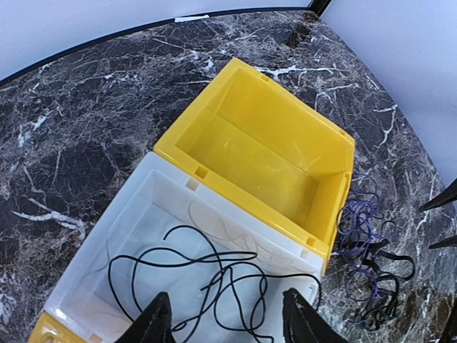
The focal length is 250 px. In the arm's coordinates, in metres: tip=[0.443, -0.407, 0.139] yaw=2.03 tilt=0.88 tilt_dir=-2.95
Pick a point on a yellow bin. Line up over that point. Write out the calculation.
Yellow bin: at (246, 138)
Where the gripper would land: (187, 288)
Offset right in the image ≈ 0.060 m
Offset up in the image ≈ 0.153 m
Image right, in the arm's axes = (cos(yaw), sin(yaw)) = (cos(2.03), sin(2.03)) = (-0.443, 0.896)
Image up, in the arm's axes = (-sin(yaw), cos(yaw)) = (-0.896, -0.443)
Move = offset right × image right + offset up × image up = 0.060 × (-0.443, 0.896) + 0.153 × (-0.896, -0.443) = (-0.164, -0.014) m
Target = tip + move = (0.443, -0.407) + (-0.164, -0.014) = (0.279, -0.421) m
Length of the move = √((-0.164)² + (-0.014)²) = 0.165 m
Lined up already (within 0.02 m)? 0.165 ≥ 0.02, so no
